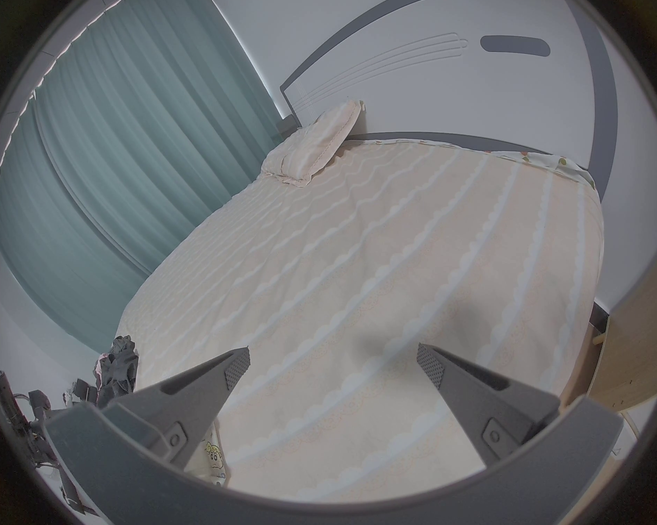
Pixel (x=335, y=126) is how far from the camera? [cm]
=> 58.4 centimeters.
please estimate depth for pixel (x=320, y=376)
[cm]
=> 18.7 centimeters.
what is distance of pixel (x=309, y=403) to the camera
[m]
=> 0.170 meters.
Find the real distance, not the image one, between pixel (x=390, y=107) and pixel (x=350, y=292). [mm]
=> 665 millimeters.
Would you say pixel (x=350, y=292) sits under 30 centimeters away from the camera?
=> Yep.
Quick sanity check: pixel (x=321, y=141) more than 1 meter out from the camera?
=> Nope.
